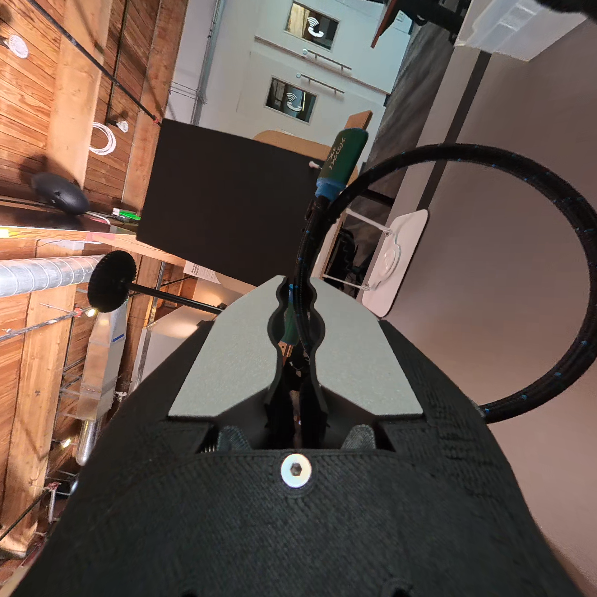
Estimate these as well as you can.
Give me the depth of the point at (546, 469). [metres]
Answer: The point at (546, 469) appears at a camera distance of 0.187 m.
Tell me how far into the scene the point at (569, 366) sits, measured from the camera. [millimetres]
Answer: Relative to the camera, the point at (569, 366) sits at a depth of 101 mm.
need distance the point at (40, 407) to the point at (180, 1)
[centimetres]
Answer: The actual distance between the point at (40, 407) and the point at (180, 1) is close to 550.3 cm.
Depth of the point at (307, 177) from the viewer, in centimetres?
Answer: From the viewpoint of this photo, the point at (307, 177) is 50.4 cm away.
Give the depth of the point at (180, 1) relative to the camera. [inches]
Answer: Seen from the camera, the point at (180, 1) lies at a depth of 130.9 in.
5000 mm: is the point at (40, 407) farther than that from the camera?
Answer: no
